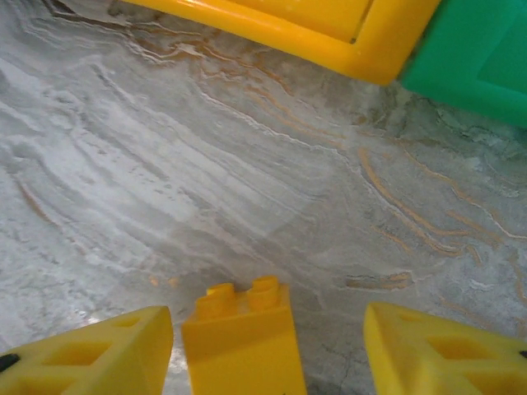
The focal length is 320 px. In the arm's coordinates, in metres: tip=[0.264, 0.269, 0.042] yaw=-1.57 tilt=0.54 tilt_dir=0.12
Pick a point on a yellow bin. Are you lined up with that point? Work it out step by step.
Yellow bin: pixel (361, 39)
Going straight down, the gripper lands at: (268, 319)
Error right in the image ≈ 0.027 m
Error up in the image ≈ 0.077 m
Image right, in the arm's axes = (cos(yaw), sin(yaw)) = (cos(-1.57), sin(-1.57)) = (0.001, -1.000)
Image up, in the arm's axes = (-sin(yaw), cos(yaw)) = (1.000, 0.001)
Move = error right × image right + error up × image up = 0.027 × (0.001, -1.000) + 0.077 × (1.000, 0.001) = (0.077, -0.027) m
Goal = tip + move = (0.264, 0.269) + (0.077, -0.027) = (0.341, 0.242) m
Length of the move = √(0.077² + (-0.027)²) = 0.082 m
Lined up (within 0.02 m)? 0.082 ≥ 0.02, so no
